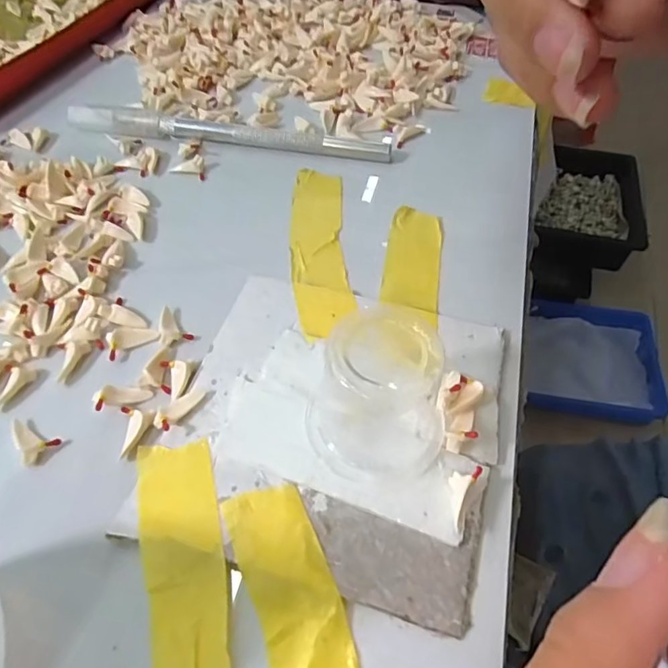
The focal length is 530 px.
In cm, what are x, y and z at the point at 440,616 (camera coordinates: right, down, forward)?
(2.5, 6.6, 12.3)

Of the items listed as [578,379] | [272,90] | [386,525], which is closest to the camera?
[386,525]

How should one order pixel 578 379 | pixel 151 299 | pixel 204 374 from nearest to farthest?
1. pixel 204 374
2. pixel 151 299
3. pixel 578 379

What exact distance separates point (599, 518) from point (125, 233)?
0.272 m

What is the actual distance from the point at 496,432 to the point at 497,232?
88 mm

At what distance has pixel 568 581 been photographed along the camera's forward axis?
0.268 m

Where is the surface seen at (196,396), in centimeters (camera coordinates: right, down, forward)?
(-4.1, 1.9, 15.8)

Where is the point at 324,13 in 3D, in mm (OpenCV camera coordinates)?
(-5, -180, 297)

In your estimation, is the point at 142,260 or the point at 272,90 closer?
the point at 142,260

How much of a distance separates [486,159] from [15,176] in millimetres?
200

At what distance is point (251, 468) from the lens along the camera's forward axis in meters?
0.143

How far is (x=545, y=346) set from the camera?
1.051 metres

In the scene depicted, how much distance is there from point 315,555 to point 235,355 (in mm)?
66

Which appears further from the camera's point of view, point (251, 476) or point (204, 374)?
point (204, 374)

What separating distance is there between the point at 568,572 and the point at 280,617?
20.5 centimetres

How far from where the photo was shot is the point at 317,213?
0.696 ft

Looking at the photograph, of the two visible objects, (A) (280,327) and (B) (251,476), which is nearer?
(B) (251,476)

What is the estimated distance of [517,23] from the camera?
4.82 inches

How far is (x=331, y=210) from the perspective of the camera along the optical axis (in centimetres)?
21.2

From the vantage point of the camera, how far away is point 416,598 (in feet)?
0.412

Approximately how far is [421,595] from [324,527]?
28mm

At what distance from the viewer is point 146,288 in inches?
7.40

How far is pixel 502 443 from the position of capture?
15.0cm
